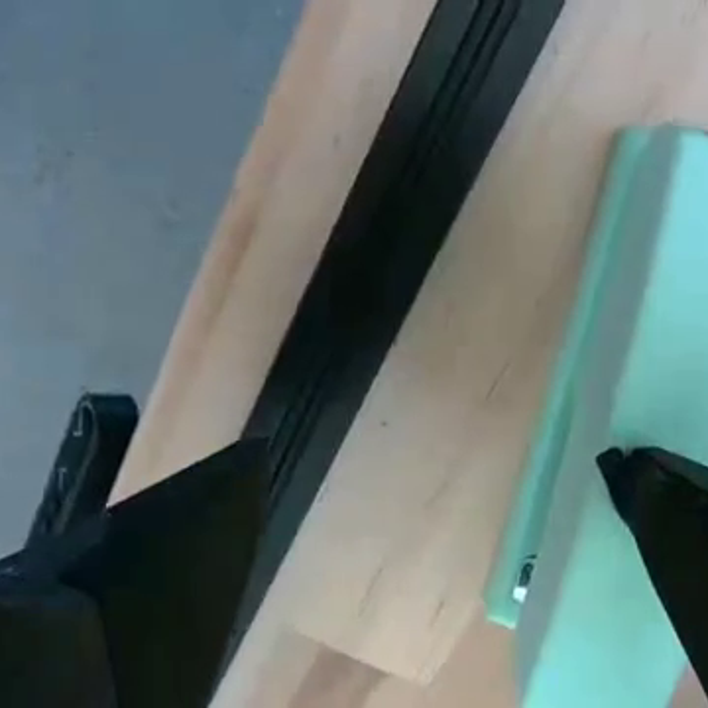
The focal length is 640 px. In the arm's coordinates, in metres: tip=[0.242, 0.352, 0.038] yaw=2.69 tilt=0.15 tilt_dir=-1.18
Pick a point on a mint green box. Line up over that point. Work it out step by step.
Mint green box: pixel (685, 394)
Where the gripper would land: (458, 411)
Gap right in the picture ≈ 0.036 m
Gap up in the picture ≈ 0.015 m
Picture right, in the arm's axes = (cos(yaw), sin(yaw)) = (cos(2.69), sin(2.69)) = (-0.900, 0.436)
Picture up, in the arm's axes = (-sin(yaw), cos(yaw)) = (-0.436, -0.900)
Move = gap right * picture right + gap up * picture up = 0.036 * (-0.900, 0.436) + 0.015 * (-0.436, -0.900) = (-0.039, 0.002) m
Target = tip + move = (0.242, 0.352) + (-0.039, 0.002) = (0.203, 0.354) m
Distance to move = sqrt((-0.039)^2 + 0.002^2) = 0.039 m
Lined up before moving (within 0.02 m)? 0.039 >= 0.02, so no
